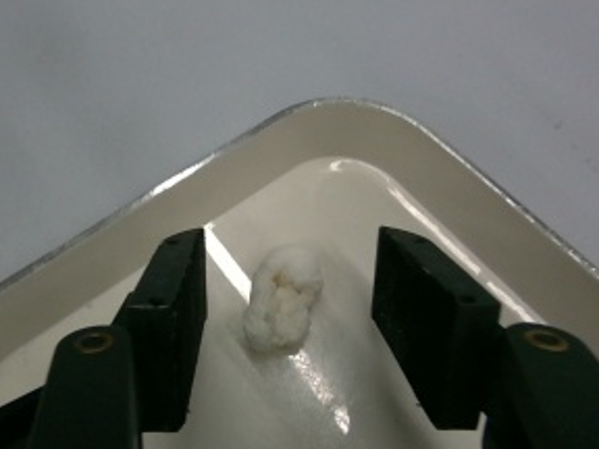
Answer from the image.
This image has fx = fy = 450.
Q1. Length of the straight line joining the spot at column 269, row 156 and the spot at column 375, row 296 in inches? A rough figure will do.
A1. 2 inches.

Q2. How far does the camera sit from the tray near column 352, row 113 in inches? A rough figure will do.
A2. 5 inches.

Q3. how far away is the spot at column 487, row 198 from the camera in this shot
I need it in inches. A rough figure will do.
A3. 5 inches.

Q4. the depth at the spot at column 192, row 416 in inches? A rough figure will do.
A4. 4 inches.

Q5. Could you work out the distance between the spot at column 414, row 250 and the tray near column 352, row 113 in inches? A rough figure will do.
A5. 2 inches.

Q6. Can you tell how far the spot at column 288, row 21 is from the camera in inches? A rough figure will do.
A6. 7 inches.

